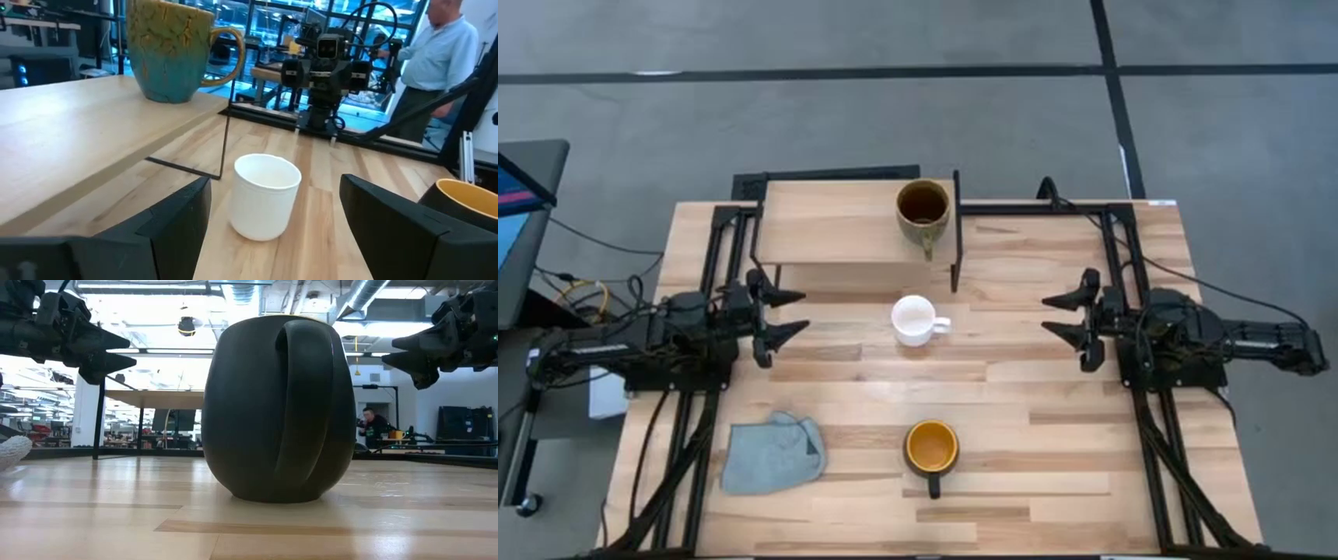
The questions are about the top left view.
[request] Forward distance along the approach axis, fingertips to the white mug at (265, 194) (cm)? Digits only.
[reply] 15.6
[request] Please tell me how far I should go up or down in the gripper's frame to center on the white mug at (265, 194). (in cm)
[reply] 9.9 down
